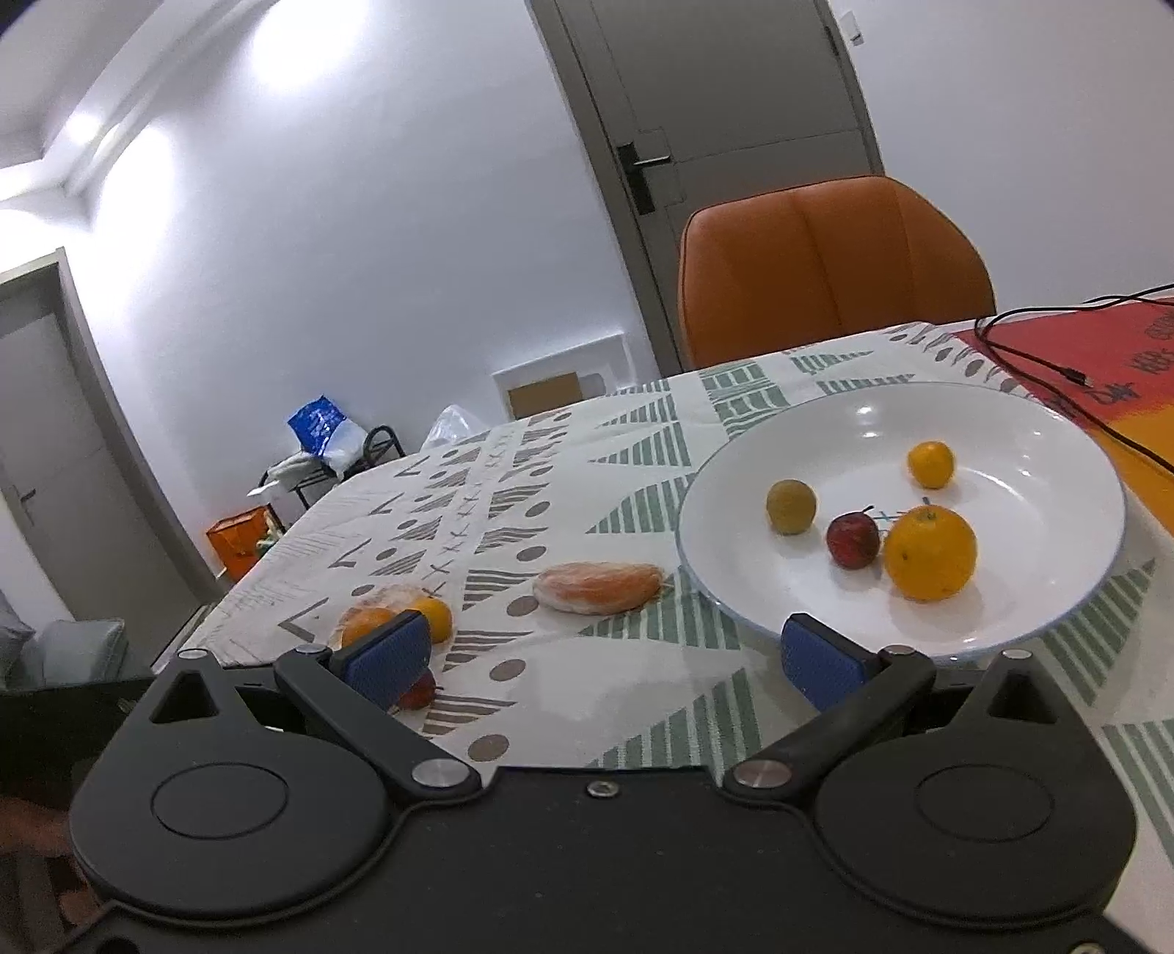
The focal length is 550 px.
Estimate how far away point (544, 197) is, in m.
1.525
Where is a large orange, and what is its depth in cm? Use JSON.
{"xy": [931, 548], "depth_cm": 18.2}
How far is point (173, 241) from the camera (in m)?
1.628
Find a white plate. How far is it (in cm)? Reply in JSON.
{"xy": [1041, 498], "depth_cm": 19.2}
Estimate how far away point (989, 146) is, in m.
0.760
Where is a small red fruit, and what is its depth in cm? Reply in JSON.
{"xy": [853, 538], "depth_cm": 21.5}
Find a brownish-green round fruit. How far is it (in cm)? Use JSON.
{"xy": [789, 501], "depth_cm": 25.1}
